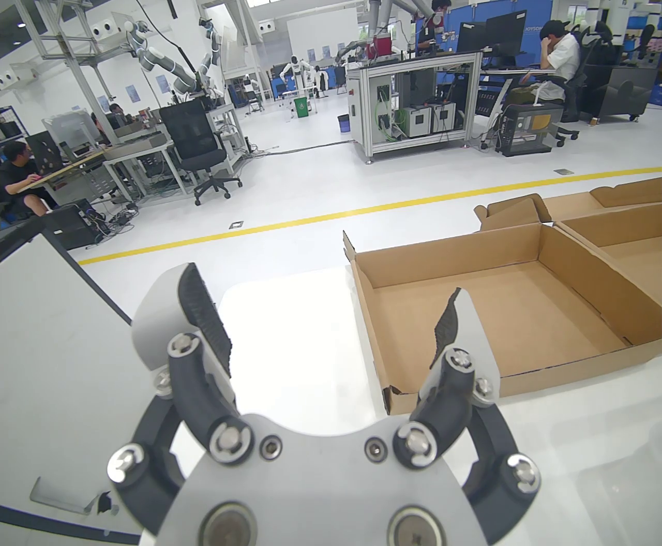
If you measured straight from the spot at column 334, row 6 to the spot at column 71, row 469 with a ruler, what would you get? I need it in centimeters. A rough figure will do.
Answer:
706 cm
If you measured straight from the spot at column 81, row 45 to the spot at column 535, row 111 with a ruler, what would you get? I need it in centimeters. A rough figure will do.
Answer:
558 cm
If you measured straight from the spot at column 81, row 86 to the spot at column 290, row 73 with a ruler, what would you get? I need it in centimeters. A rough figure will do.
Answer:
442 cm
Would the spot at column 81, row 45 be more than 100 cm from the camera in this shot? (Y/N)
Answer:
Y
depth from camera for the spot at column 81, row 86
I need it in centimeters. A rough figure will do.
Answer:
294 cm
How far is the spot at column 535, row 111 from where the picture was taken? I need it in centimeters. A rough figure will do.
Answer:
228 cm
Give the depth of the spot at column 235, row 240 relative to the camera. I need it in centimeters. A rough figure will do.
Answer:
208 cm
